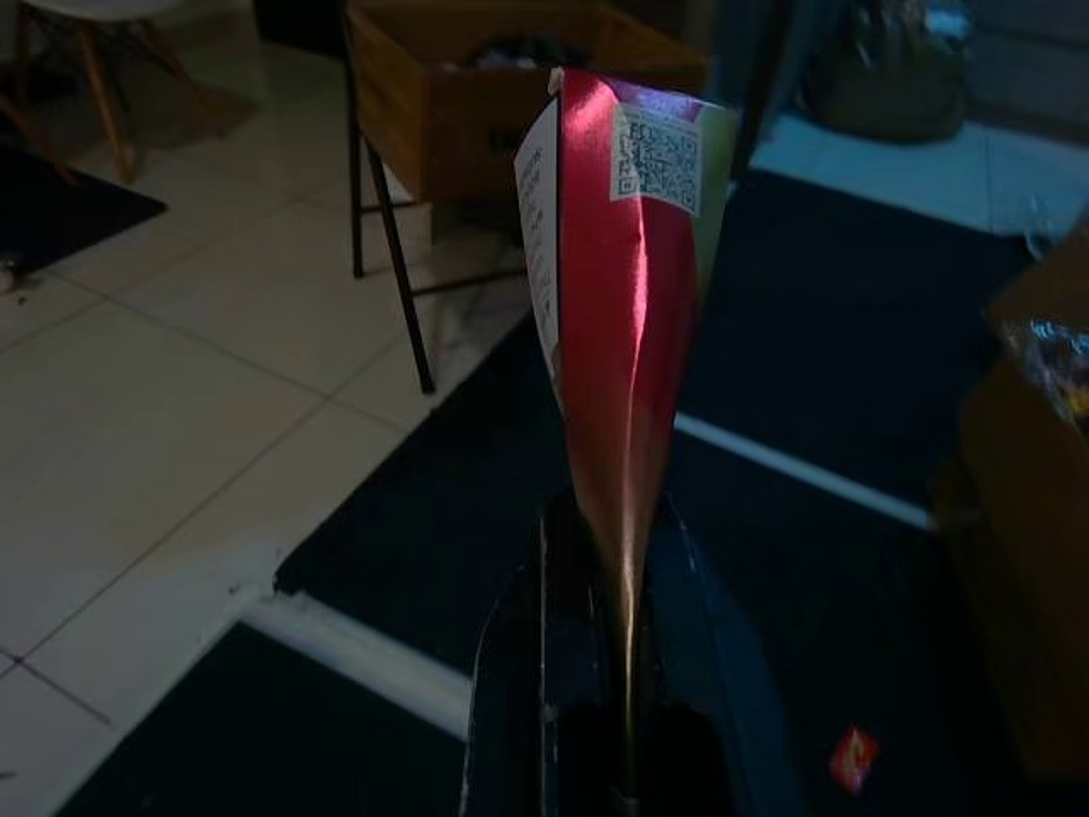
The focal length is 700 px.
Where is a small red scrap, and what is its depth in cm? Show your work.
Location: (851, 756)
Opposite edges: (841, 783), (866, 732)
Size in the image = √((866 − 841)² + (783 − 732)²) = 57 px
Physical size ≈ 7.0 cm
Depth = focal length × physical size / size in the image = 700 × 7.0 / 57 = 86.0 cm
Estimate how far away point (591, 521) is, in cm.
8.0
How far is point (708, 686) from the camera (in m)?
0.07
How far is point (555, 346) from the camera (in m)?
0.09
